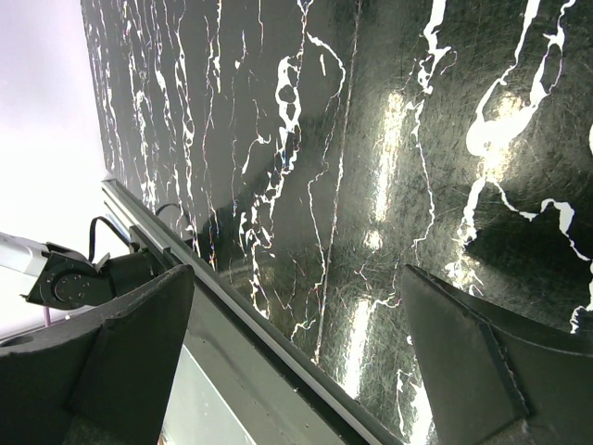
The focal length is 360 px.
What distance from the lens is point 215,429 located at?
1.562 ft

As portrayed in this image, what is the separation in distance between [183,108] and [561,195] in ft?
1.04

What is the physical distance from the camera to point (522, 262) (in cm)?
13.9

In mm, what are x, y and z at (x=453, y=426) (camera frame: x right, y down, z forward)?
(43, 56, 100)

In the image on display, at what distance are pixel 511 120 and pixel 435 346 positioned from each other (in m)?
0.09

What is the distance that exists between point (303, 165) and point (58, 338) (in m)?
0.17

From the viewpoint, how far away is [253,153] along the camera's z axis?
26.9 cm

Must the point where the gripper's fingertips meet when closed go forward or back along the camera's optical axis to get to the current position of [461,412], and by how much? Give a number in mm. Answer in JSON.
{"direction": "back", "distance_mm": 54}

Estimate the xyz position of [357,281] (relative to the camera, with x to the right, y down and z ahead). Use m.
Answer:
(0.033, 0.032, 0.212)

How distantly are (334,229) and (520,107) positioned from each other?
11.6cm

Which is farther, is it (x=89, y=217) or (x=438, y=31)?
(x=89, y=217)

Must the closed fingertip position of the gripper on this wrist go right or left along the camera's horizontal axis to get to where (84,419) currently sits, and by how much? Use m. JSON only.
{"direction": "left", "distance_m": 0.043}

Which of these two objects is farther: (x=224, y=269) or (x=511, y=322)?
(x=224, y=269)

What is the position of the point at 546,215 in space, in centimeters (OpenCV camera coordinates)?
(8.8, -0.4, 12.9)

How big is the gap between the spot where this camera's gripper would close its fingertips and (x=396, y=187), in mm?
68

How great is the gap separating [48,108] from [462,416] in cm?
74.5

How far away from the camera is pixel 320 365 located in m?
0.26

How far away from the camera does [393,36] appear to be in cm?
16.0

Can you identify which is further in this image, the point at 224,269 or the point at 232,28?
the point at 224,269

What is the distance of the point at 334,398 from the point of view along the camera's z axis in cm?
26.2

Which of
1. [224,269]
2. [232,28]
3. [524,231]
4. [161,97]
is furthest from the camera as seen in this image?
[161,97]

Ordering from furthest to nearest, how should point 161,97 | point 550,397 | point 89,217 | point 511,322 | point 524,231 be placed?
1. point 89,217
2. point 161,97
3. point 524,231
4. point 511,322
5. point 550,397

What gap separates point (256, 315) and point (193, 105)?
0.20m

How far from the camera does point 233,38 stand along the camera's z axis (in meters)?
0.26

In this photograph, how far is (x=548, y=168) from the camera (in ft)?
0.41

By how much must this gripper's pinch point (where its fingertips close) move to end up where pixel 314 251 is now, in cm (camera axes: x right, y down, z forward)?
(1.1, -0.3, 8.8)

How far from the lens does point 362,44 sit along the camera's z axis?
174 millimetres
